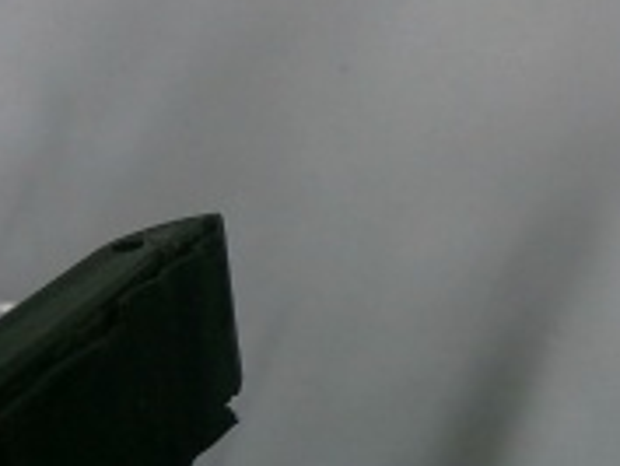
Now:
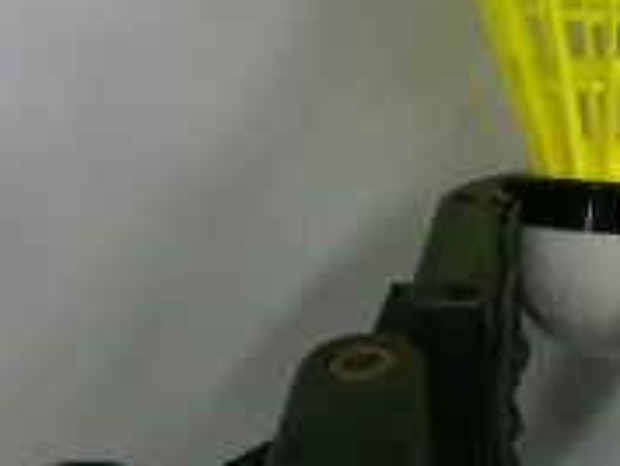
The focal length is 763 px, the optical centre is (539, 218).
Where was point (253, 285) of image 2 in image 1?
out of view
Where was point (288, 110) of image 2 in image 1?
out of view
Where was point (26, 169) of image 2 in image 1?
out of view
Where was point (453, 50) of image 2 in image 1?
out of view
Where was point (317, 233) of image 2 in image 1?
out of view
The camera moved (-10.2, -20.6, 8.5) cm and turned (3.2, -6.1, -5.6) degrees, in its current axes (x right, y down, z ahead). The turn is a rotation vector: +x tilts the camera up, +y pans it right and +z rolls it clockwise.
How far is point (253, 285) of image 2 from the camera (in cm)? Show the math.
Same point in image 1: out of view, so can't triangulate
Depth by eye: about 11.8 cm
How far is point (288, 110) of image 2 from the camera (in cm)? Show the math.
Same point in image 1: out of view, so can't triangulate
Depth by eye: about 12.3 cm
